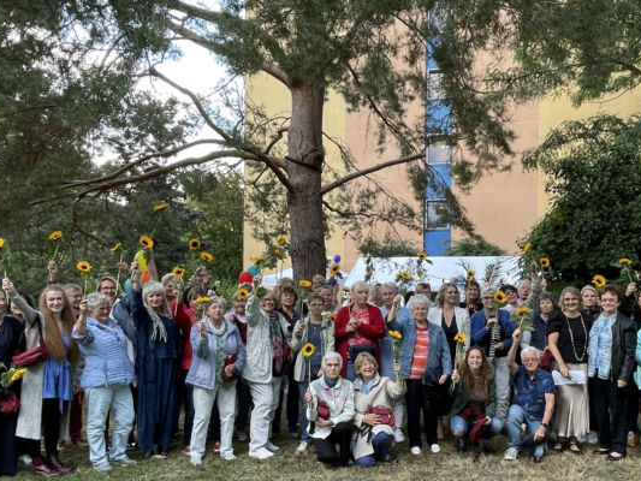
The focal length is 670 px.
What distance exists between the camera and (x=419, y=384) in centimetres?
627

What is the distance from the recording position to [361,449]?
5849 millimetres

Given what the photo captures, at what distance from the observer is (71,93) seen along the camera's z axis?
6.86 metres

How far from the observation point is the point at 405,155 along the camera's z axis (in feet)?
35.9

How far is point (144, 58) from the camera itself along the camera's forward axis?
6796 mm

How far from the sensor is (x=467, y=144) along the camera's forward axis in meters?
9.30

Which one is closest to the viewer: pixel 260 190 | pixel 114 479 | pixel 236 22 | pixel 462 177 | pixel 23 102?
pixel 114 479

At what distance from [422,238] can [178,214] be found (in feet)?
25.5

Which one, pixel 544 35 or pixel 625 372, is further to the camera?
pixel 544 35

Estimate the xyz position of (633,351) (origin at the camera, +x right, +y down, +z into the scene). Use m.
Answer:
(2.77, 0.99, 5.81)

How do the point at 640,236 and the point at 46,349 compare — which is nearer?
the point at 46,349

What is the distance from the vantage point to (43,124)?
8.44 metres

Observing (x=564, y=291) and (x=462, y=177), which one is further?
(x=462, y=177)

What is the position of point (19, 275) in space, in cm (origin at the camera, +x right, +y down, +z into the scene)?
(-551, 65, 1251)

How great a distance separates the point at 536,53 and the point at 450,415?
4.58m

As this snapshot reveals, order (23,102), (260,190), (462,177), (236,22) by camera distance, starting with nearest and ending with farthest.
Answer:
(236,22), (23,102), (462,177), (260,190)

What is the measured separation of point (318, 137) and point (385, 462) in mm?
5436

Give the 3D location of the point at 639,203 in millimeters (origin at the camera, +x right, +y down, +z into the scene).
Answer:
(4337, -499, 8910)

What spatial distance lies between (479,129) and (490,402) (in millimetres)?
4161

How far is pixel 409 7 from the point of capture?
708cm

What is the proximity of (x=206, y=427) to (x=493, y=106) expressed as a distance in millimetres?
6055

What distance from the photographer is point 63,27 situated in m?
6.97

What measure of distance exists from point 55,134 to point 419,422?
226 inches
